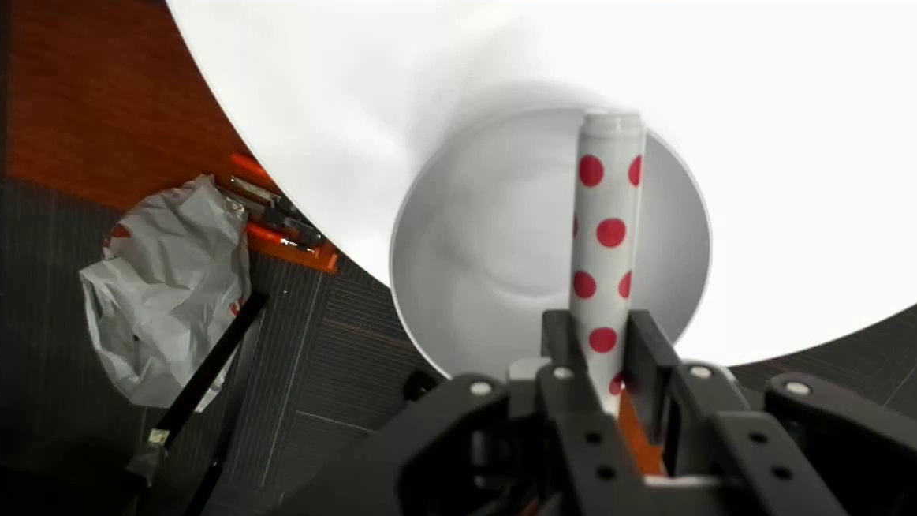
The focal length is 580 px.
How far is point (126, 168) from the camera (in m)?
1.061
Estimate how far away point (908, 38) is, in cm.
32.7
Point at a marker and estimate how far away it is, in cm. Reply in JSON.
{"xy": [609, 228], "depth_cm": 15.2}
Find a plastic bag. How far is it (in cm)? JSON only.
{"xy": [172, 293], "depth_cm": 89.7}
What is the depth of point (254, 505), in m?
1.436
